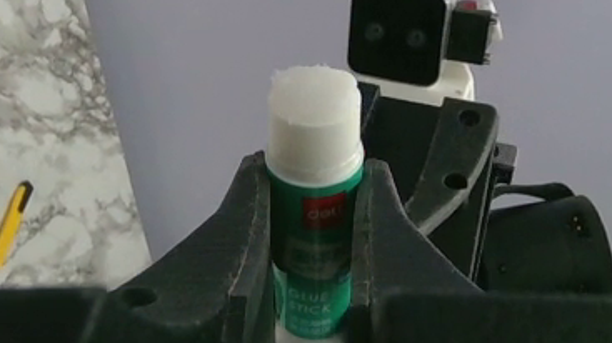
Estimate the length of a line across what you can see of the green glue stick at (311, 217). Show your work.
Real size ≈ 1.3 cm
Edge pixels: (270, 217), (352, 217)
Apparent size = 352 - 270 = 82 px
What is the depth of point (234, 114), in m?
0.856
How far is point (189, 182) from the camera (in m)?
0.867
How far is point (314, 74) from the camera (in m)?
0.121
